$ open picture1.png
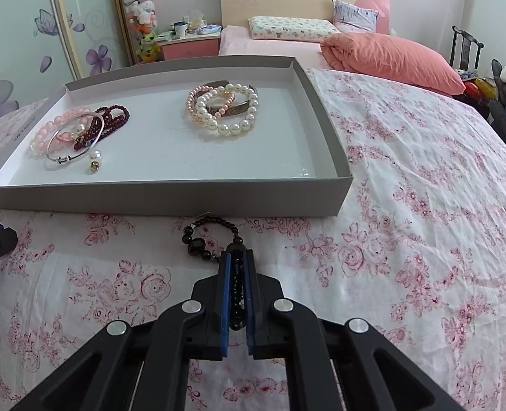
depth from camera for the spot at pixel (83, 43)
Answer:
1012 millimeters
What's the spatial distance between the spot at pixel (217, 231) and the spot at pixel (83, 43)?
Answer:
1748 millimeters
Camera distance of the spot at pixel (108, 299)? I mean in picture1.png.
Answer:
110 millimeters
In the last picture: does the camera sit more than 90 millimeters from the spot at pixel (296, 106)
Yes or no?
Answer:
yes
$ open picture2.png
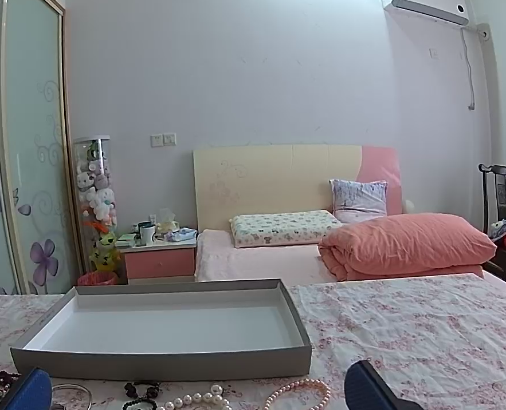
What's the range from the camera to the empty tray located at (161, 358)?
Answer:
304 millimeters
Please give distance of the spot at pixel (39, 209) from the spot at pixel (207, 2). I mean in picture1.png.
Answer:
2111 millimeters
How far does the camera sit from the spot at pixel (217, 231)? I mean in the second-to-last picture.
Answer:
140 millimeters
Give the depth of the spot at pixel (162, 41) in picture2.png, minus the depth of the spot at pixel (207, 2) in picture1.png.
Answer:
815 millimeters
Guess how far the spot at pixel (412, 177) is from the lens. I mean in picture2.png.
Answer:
2570 millimeters
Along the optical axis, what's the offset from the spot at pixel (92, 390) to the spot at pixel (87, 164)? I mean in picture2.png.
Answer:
1820 millimeters
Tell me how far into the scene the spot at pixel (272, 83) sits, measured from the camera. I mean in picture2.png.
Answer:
2372 millimeters
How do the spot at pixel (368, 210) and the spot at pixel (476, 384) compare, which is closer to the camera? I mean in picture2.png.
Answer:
the spot at pixel (476, 384)
